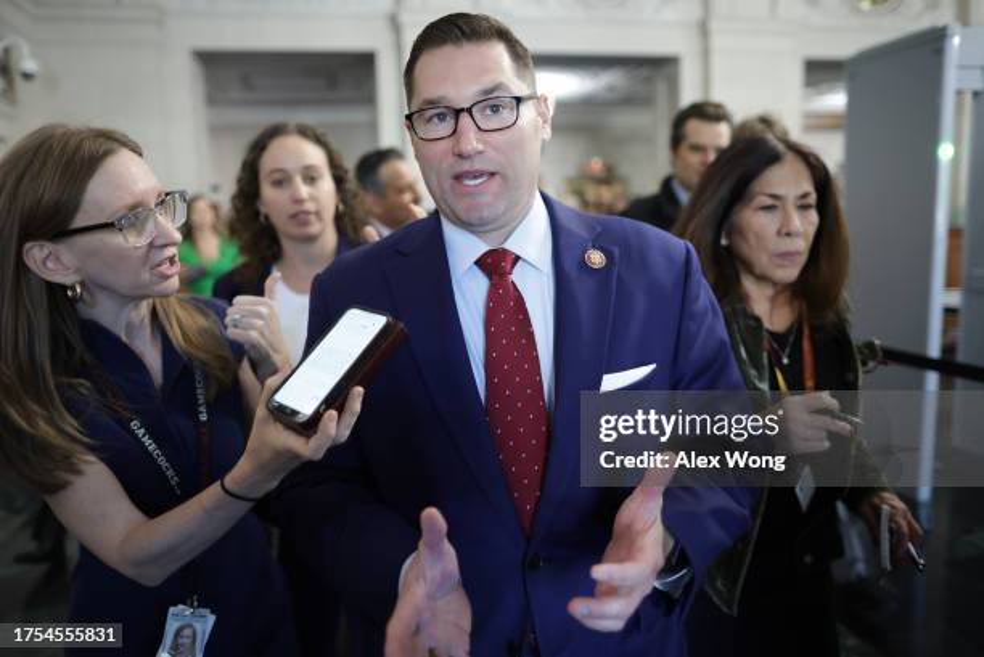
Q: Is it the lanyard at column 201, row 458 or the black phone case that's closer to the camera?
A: black phone case
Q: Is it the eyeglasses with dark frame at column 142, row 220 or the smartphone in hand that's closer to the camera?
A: smartphone in hand
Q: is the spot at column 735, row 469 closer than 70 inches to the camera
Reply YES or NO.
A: YES.
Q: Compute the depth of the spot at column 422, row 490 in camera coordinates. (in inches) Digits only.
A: 41.4
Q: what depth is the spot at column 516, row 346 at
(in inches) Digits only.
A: 41.1
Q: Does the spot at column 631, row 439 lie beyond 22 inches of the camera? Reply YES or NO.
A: YES.
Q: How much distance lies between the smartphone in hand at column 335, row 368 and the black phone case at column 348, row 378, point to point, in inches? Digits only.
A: 0.7
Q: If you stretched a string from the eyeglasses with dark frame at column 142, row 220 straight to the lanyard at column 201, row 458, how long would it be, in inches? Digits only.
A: 12.3
